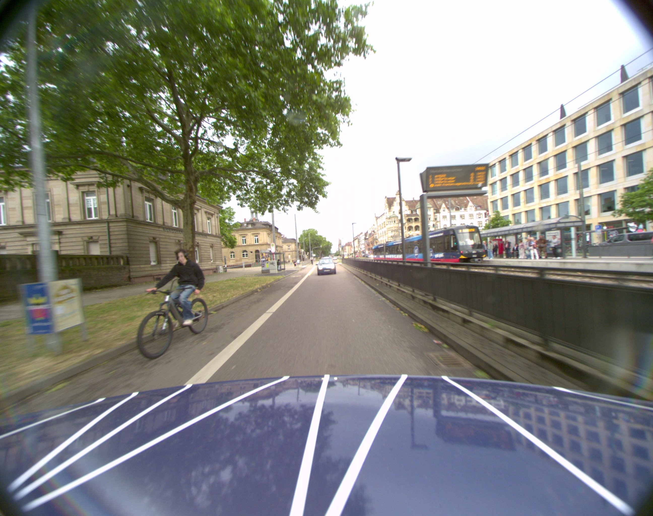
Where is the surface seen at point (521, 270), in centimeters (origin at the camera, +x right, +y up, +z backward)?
(1244, -66, -1474)

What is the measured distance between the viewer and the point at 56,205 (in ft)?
59.1

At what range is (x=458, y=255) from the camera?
61.1 ft

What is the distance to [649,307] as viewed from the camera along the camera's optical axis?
13.8 feet

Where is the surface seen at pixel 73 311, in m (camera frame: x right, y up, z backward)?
(-4.78, -0.96, -4.30)

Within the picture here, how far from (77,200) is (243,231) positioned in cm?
4312

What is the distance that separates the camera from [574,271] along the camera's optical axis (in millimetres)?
12375

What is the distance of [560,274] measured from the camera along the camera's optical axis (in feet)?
40.2

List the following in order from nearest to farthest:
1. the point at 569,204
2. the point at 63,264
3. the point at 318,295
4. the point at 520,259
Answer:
the point at 318,295 < the point at 63,264 < the point at 520,259 < the point at 569,204

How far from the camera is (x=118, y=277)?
16961mm

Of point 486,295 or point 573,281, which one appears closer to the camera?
point 486,295

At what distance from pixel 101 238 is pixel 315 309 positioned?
20388 millimetres

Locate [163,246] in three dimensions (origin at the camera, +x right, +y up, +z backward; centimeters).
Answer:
(-1561, 134, -2181)

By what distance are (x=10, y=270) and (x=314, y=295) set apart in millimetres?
15315

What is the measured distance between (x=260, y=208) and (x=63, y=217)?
15.0 m

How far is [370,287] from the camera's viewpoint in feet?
35.3

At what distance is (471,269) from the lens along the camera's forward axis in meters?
17.5

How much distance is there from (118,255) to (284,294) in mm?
16068

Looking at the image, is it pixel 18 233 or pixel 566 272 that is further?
pixel 18 233

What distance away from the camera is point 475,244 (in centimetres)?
1834

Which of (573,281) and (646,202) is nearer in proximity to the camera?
(573,281)

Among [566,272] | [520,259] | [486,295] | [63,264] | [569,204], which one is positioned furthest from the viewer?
[569,204]

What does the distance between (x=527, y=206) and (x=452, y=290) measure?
49262 mm
